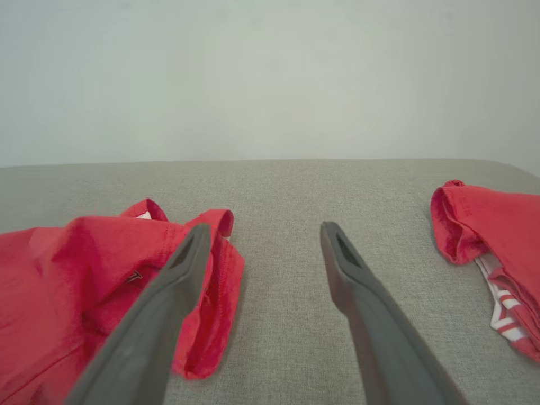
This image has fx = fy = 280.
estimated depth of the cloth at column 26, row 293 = 194 millimetres
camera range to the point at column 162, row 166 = 457 millimetres
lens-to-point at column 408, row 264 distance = 235 millimetres
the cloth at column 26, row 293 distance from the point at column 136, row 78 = 506 millimetres
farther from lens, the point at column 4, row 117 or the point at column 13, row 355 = The point at column 4, row 117
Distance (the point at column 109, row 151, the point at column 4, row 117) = 259 millimetres
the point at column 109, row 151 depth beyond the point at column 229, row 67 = 112 millimetres
